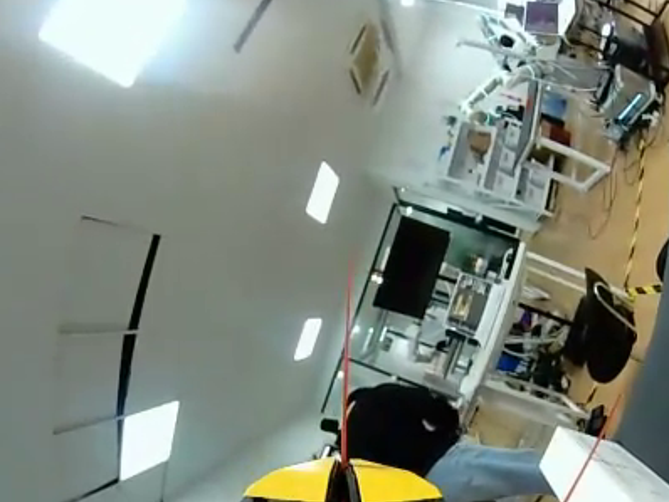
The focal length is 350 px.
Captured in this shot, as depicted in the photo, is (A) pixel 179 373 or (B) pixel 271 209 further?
(B) pixel 271 209

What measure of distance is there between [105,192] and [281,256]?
2.116 metres

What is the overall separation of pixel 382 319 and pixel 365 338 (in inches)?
18.19

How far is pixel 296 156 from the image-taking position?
316.5 cm

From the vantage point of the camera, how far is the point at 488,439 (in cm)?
317.9

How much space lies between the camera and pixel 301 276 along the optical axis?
4.044 metres

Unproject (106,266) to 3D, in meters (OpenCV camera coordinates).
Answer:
(-1.195, 0.033, 1.590)

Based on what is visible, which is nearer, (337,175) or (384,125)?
(337,175)

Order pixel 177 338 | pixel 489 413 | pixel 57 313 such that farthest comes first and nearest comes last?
pixel 489 413
pixel 177 338
pixel 57 313

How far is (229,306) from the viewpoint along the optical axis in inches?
112.53

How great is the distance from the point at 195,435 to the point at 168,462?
398mm

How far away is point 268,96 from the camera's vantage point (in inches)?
97.03

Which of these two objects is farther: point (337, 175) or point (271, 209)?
point (337, 175)

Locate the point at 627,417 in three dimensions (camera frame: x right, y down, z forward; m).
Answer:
(0.398, 0.203, 0.314)

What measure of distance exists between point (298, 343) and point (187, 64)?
3.679 metres

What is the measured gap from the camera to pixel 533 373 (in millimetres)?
2412

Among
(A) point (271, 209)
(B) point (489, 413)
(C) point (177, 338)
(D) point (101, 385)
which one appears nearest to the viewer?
(D) point (101, 385)

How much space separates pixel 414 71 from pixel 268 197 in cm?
339.5

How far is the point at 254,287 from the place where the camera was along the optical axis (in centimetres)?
316.3

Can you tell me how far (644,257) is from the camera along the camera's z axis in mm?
1420

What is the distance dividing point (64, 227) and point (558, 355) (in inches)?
125.77

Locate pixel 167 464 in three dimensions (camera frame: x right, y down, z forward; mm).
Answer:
(-1478, 1769, 2395)

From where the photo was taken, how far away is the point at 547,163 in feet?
12.902
